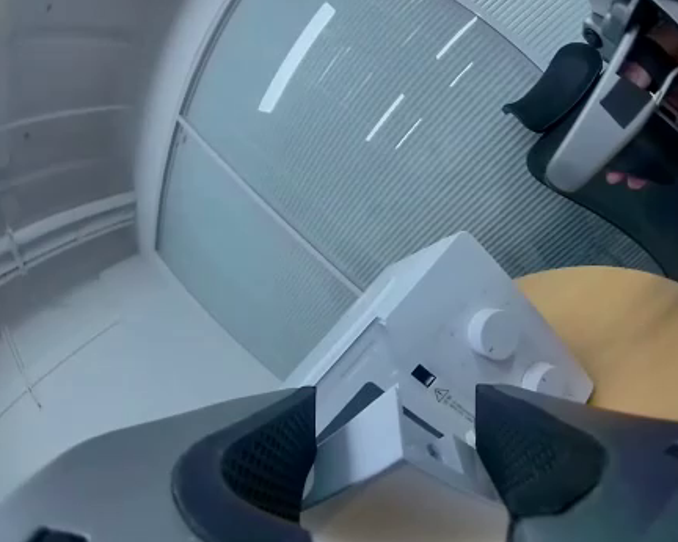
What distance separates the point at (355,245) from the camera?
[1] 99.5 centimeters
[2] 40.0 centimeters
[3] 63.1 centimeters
1
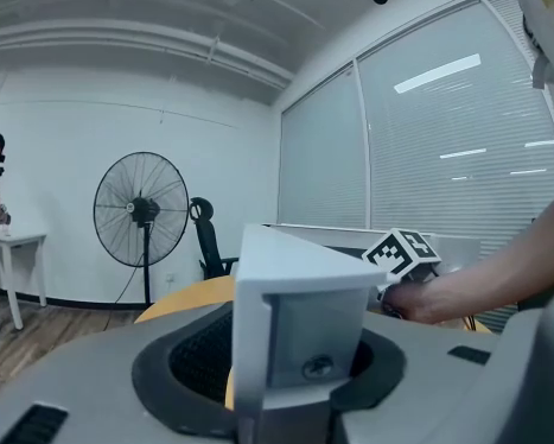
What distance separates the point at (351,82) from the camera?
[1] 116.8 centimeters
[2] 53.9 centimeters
1
